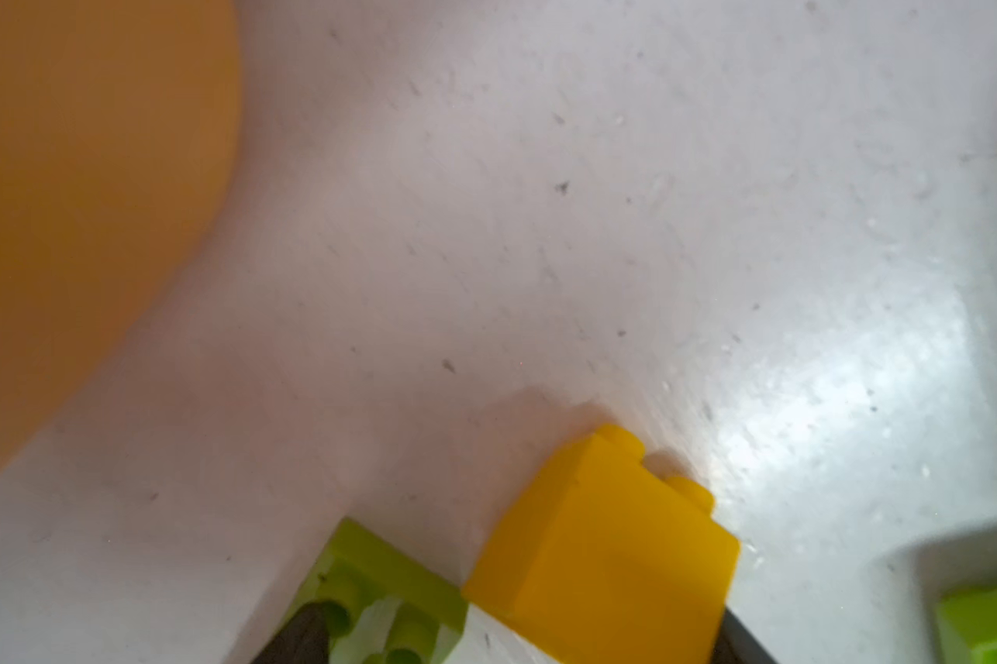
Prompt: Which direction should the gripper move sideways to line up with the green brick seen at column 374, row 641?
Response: left

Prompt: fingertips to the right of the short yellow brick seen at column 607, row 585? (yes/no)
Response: no

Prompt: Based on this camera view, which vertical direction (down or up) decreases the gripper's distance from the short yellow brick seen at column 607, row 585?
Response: up

